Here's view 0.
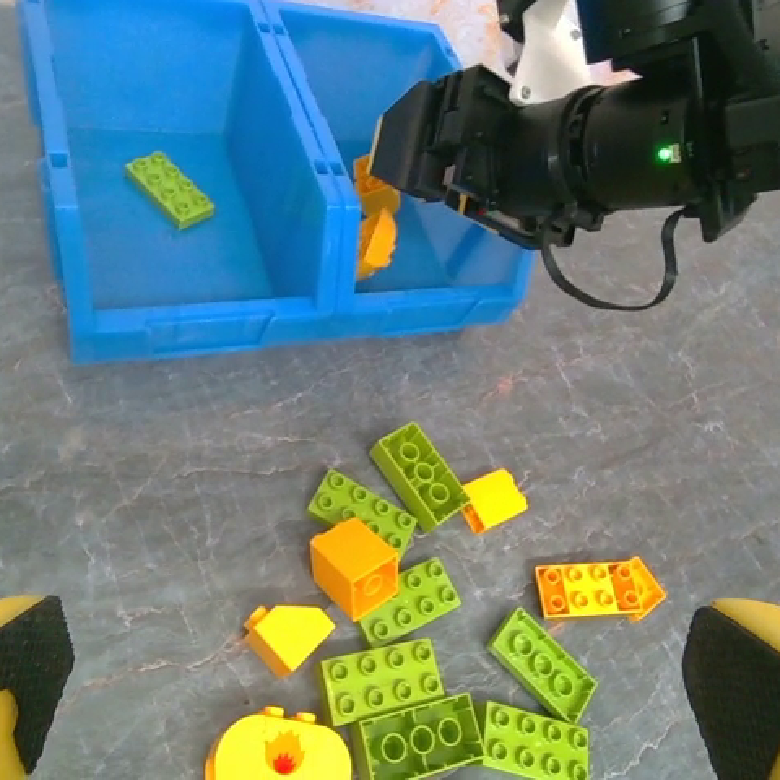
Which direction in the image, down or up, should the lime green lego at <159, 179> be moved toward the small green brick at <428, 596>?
down

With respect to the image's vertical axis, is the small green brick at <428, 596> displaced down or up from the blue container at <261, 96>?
down

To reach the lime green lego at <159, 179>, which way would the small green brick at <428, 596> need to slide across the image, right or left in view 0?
left

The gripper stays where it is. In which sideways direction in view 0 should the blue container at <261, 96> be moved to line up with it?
right

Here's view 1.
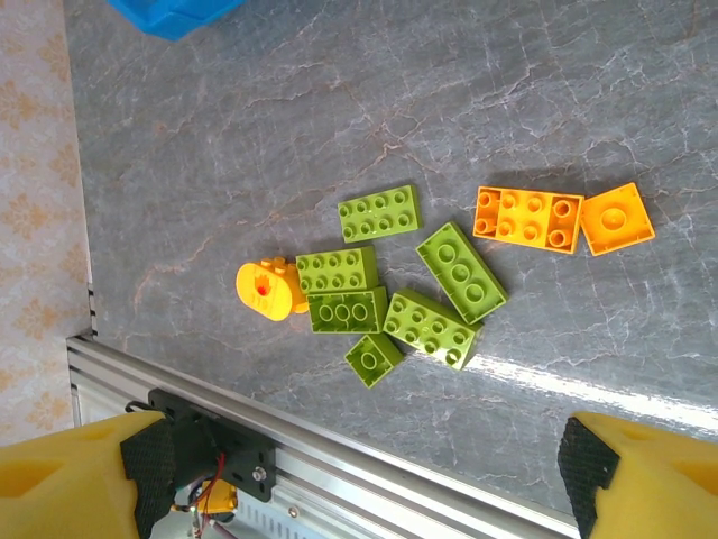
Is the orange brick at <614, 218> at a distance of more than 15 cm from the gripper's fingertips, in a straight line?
Yes

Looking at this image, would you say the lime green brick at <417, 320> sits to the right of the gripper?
Yes

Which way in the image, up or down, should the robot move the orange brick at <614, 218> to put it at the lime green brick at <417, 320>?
down

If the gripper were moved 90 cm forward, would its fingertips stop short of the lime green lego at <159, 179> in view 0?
No

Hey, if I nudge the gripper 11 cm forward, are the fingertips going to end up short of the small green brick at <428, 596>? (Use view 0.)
Yes

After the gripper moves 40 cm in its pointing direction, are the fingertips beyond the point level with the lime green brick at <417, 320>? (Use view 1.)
Yes

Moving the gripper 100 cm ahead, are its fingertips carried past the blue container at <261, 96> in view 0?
Yes

